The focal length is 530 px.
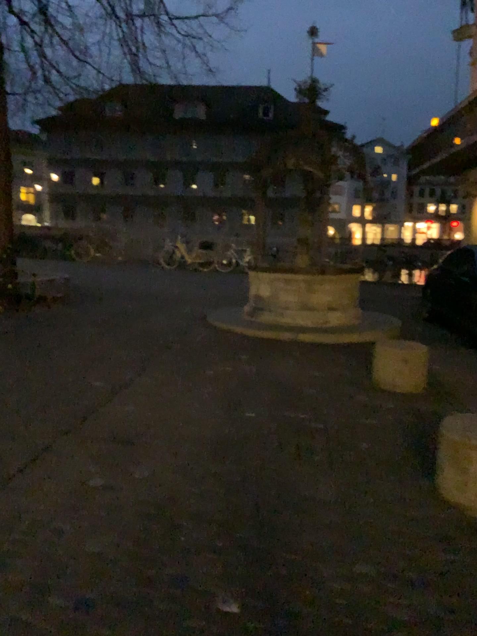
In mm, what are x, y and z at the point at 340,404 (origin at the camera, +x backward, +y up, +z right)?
(-4375, -772, 846)

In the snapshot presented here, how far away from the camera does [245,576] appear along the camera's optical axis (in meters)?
2.08

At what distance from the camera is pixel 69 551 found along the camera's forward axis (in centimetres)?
219

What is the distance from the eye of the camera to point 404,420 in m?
4.08

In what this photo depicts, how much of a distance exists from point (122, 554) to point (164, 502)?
464mm

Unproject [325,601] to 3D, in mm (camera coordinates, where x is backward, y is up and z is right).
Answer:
(-1963, -1071, 324)

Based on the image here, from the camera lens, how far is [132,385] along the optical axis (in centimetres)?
461

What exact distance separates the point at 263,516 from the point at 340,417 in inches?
65.7

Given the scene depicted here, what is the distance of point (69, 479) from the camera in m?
2.83

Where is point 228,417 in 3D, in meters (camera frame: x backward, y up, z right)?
(-3.96, -0.79, -0.07)

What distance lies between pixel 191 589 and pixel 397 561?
88 centimetres

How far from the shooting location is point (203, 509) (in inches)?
102

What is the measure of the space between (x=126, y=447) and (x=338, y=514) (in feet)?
4.51

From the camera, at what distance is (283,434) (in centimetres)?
366

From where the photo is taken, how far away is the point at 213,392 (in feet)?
14.9

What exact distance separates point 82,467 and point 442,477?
1.95 meters

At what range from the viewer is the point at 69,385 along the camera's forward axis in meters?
4.49
